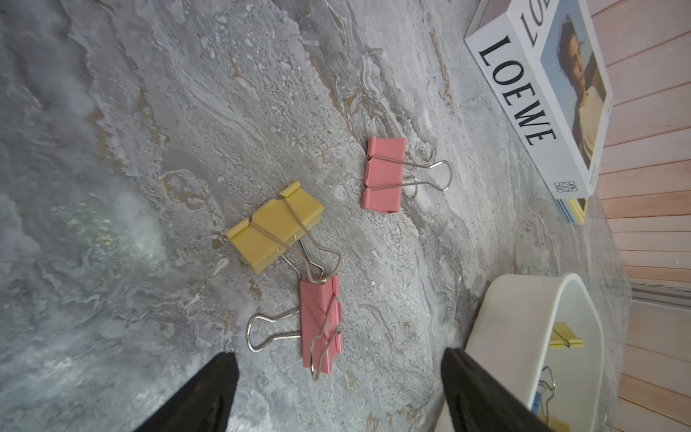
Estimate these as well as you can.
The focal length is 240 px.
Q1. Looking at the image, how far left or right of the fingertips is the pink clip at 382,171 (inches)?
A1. Right 1.2 inches

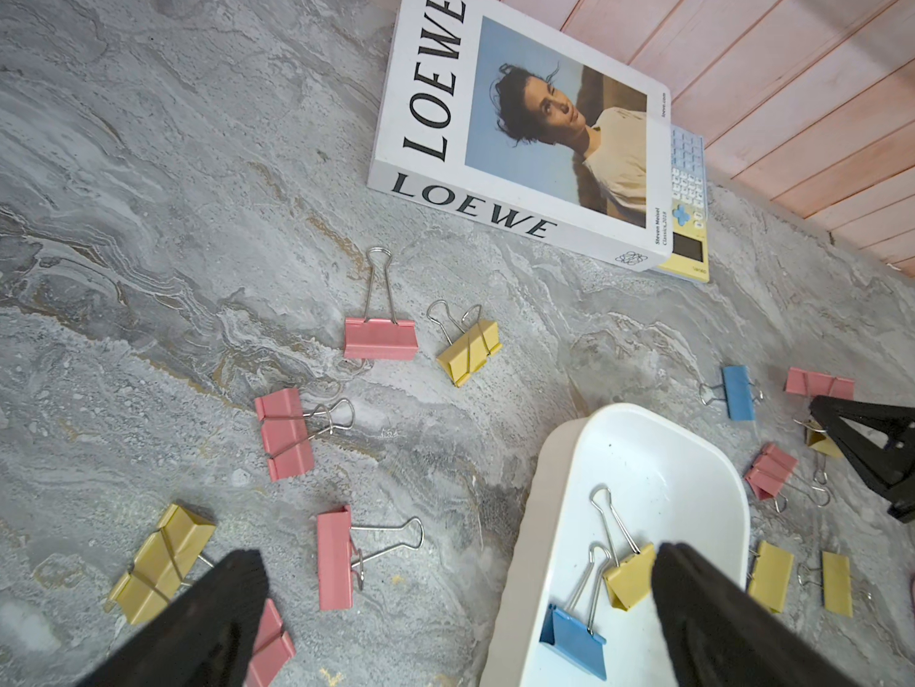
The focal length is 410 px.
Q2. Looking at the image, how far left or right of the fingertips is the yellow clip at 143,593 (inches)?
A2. Left 6.6 inches

